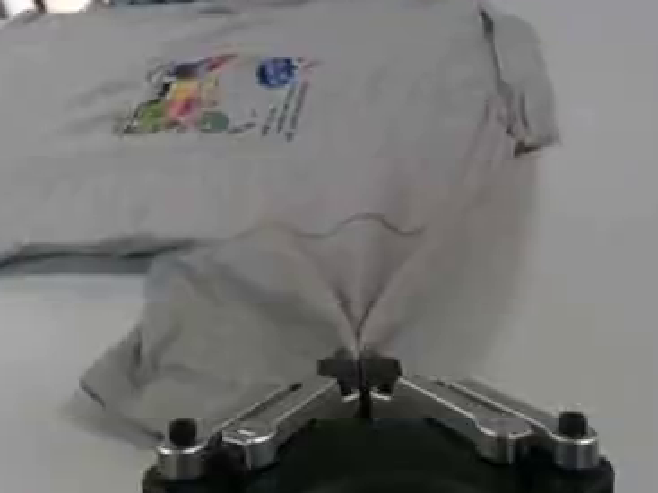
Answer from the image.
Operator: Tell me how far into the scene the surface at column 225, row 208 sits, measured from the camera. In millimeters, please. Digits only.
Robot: 368
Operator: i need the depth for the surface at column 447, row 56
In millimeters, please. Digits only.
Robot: 498
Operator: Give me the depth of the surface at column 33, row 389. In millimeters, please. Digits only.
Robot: 283
